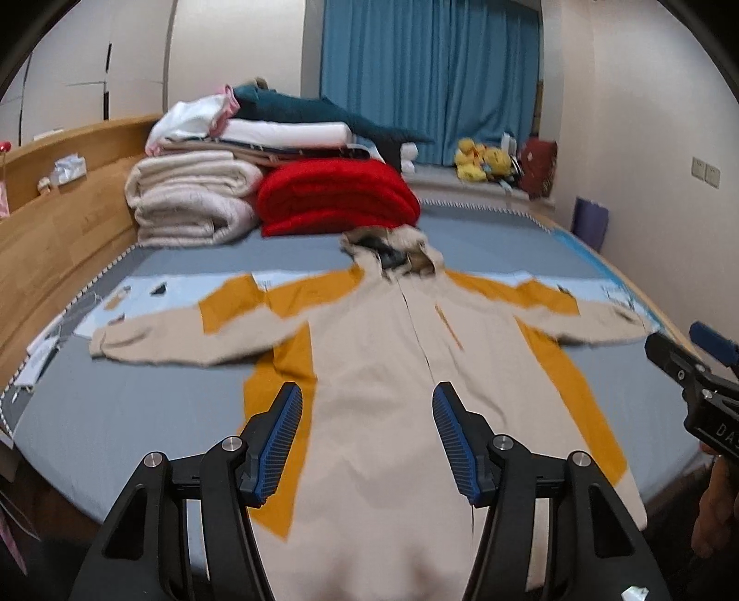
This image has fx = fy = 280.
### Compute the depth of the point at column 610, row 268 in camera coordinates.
Roughly 32.1 in.

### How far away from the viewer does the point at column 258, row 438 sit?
Roughly 3.1 in.

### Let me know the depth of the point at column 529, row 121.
Roughly 61.0 in.

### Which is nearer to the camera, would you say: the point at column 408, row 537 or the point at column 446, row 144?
The point at column 408, row 537.

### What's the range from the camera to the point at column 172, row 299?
Roughly 24.2 in.

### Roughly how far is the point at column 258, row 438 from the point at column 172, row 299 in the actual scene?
Roughly 28.4 in.

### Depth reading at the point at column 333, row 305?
Roughly 22.6 in.

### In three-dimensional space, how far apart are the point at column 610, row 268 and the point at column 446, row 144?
Roughly 57.7 in.

